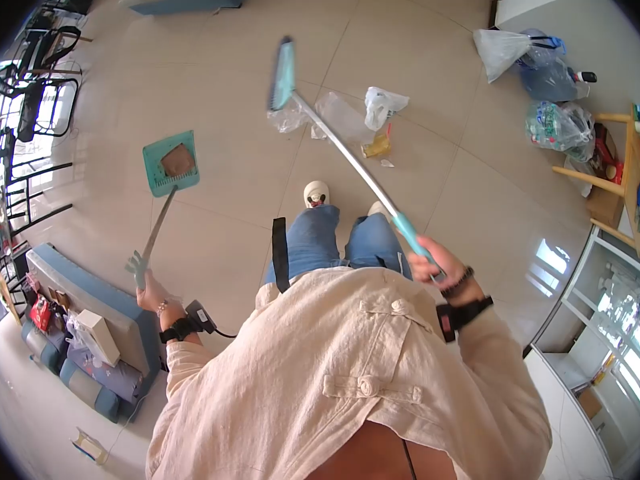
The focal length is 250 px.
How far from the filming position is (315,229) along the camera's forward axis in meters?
0.708

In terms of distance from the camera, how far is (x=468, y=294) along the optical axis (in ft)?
1.131

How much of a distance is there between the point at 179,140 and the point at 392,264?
3.202 feet

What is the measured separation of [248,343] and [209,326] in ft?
0.866

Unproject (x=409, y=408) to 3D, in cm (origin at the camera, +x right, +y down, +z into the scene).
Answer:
(6.3, 11.9, 13.6)

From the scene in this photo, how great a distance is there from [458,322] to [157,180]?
3.882 feet

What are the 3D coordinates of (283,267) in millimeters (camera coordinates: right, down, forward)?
(-66, 49, 439)

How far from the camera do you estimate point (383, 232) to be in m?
0.668

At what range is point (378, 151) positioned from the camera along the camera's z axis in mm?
1038

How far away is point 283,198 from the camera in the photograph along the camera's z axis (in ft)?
3.854

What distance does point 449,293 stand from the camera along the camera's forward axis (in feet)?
1.208

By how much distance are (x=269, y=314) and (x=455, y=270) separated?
0.993ft

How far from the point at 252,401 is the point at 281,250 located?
0.344m

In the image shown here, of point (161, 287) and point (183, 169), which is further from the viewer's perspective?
point (183, 169)

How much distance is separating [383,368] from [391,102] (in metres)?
1.047

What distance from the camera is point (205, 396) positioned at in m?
0.164

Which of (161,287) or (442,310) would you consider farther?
(161,287)

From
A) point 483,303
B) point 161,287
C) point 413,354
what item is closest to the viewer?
point 413,354

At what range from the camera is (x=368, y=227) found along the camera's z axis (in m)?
0.738

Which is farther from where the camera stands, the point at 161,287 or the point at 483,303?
the point at 161,287

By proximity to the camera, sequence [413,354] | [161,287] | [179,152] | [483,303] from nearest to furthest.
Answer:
[413,354] → [483,303] → [161,287] → [179,152]

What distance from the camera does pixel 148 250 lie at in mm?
476

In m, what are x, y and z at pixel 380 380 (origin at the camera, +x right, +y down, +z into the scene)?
(0.045, 0.106, 0.159)
